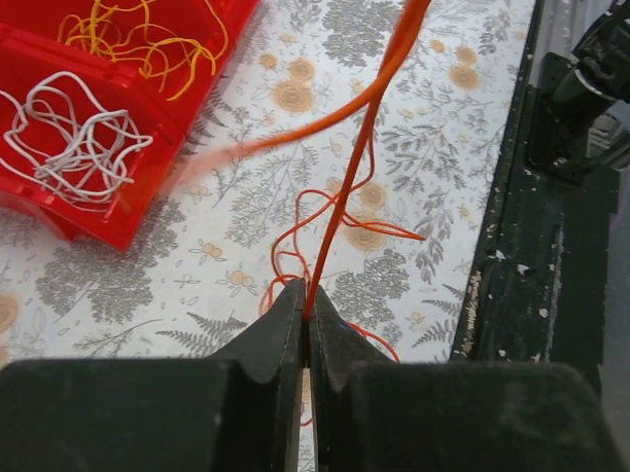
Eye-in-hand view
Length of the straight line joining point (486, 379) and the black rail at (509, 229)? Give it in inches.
around 17.0 in
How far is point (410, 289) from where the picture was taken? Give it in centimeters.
around 37.0 cm
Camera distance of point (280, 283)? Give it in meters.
around 0.351 m
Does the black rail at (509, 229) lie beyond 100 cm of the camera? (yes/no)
no
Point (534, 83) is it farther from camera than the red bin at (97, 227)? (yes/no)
yes
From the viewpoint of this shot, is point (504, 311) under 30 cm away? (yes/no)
no
